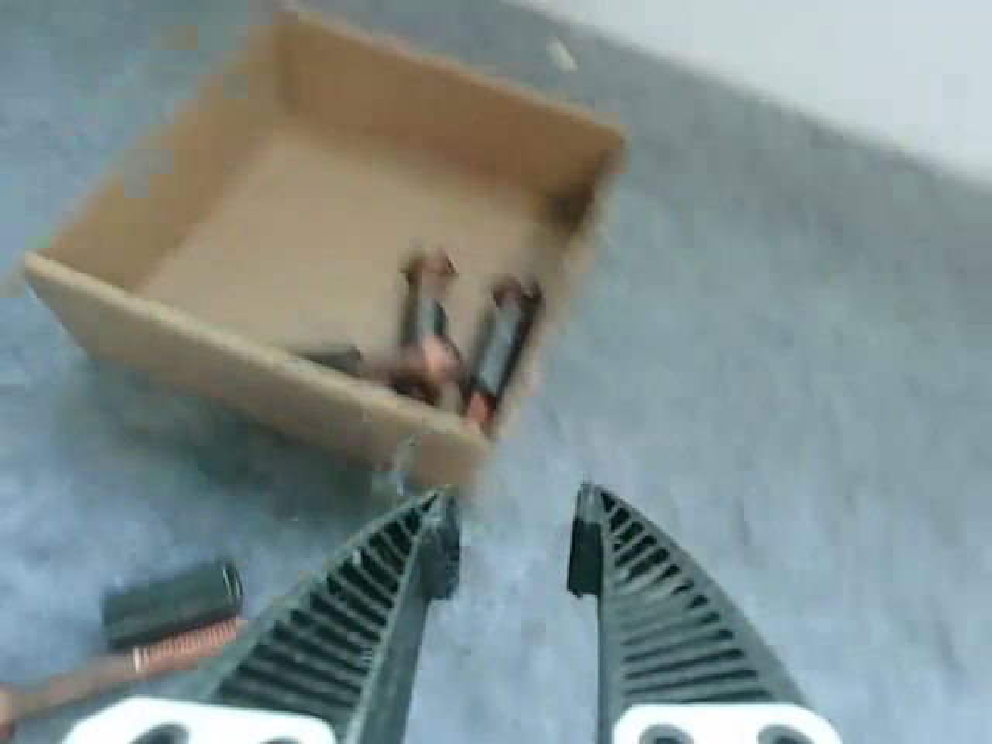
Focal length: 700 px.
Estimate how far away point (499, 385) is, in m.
0.24
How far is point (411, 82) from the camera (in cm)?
28.0
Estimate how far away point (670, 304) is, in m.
0.29
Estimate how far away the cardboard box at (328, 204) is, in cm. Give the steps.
Physical size ≈ 15.0 cm
Edge pixels: (244, 412), (394, 43)
Size in the image = √((394 - 244)² + (412 - 43)²) = 398 px
Depth = focal length × physical size / size in the image = 700 × 15.0 / 398 = 26.4 cm
